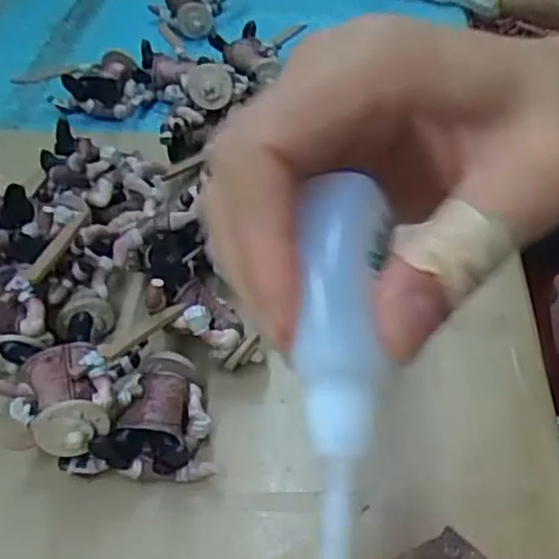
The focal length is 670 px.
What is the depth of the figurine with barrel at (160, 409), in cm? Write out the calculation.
Opposite edges: (151, 352), (151, 481)
Real span: about 5.6 cm
Apparent span = 481 - 352 = 129 px
Depth = focal length * real span / apparent span = 670 * 5.6 / 129 = 29.1 cm
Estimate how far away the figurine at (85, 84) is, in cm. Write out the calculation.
Opposite edges: (12, 81), (156, 99)
Real span: about 9.9 cm
Apparent span = sqrt((156 - 12)^2 + (99 - 81)^2) = 145 px
Depth = focal length * real span / apparent span = 670 * 9.9 / 145 = 45.7 cm
